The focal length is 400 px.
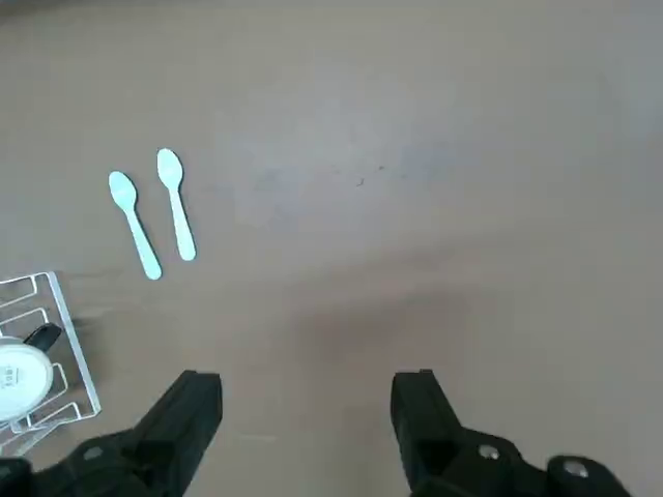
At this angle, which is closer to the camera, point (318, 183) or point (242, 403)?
point (318, 183)

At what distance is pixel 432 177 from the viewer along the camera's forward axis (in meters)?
0.551

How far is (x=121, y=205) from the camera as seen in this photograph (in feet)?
1.837

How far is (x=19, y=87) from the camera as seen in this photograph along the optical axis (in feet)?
1.794

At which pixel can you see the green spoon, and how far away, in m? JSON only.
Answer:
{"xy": [177, 202], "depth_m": 0.562}

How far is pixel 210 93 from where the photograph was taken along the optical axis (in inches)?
21.38

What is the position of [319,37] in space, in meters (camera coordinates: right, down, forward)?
(-0.020, -0.286, 0.530)

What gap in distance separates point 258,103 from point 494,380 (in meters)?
0.521

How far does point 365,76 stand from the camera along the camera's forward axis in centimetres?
53.5

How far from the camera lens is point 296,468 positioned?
61.5 centimetres

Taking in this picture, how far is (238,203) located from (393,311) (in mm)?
267

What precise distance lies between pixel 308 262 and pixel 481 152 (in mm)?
282

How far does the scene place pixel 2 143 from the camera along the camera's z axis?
21.96 inches

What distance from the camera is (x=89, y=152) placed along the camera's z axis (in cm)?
55.7

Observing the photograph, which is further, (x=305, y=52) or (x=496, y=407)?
(x=496, y=407)

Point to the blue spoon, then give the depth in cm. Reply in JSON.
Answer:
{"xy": [134, 223], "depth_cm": 56.6}

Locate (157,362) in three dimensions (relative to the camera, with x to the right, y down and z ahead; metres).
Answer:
(-0.265, 0.165, 0.597)

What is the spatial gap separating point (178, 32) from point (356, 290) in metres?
0.427
